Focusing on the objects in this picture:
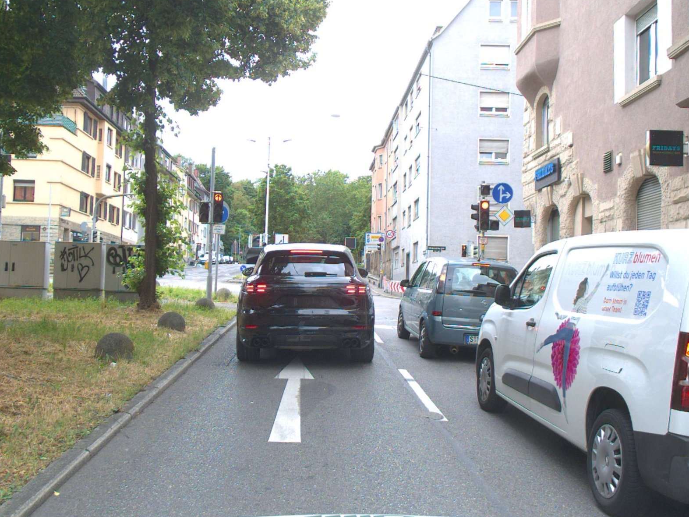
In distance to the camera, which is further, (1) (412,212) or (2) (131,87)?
(1) (412,212)

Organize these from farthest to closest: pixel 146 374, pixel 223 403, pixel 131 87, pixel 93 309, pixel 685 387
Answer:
pixel 93 309
pixel 131 87
pixel 146 374
pixel 223 403
pixel 685 387

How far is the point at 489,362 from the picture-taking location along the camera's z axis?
24.9ft

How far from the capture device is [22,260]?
1658 centimetres

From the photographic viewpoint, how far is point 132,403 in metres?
6.91

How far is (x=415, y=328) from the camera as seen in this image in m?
12.6

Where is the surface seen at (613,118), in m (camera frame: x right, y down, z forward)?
(6.16, -3.05, 16.35)

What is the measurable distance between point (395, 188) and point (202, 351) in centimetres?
4944

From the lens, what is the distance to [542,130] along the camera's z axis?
2182cm

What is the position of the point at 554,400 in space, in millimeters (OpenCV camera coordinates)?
(1634, 1052, 5560)

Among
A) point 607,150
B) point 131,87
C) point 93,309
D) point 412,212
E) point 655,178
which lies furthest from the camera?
point 412,212

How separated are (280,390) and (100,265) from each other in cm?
1010

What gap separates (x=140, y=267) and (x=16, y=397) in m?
8.65

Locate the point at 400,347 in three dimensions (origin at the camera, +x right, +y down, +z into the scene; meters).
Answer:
(0.96, 1.47, 12.27)

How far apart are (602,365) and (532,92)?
18.3m

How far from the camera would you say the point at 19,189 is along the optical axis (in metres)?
50.4

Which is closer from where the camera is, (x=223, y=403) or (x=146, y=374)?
(x=223, y=403)

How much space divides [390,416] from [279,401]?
1.28 m

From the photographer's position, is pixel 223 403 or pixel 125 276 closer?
pixel 223 403

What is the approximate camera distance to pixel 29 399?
20.4 ft

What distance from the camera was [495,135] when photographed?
1630 inches

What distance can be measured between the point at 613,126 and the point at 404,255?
37463mm

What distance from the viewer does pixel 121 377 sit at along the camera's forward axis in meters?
7.75
